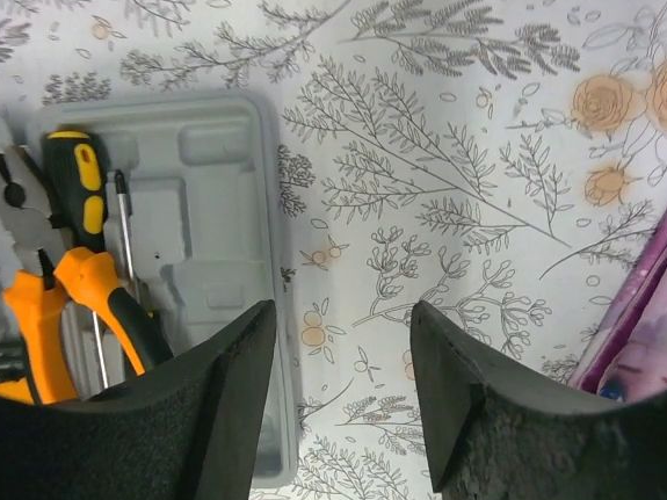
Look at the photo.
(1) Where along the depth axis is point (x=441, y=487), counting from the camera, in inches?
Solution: About 4.0 inches.
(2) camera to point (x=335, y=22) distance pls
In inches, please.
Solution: About 8.7 inches.
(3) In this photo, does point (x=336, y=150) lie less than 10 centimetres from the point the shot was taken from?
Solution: No.
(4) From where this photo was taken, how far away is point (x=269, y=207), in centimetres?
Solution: About 23.8 centimetres.
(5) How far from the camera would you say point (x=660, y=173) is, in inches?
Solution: About 8.5 inches.
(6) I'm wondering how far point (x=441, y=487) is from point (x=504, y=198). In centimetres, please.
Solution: About 15.8 centimetres.
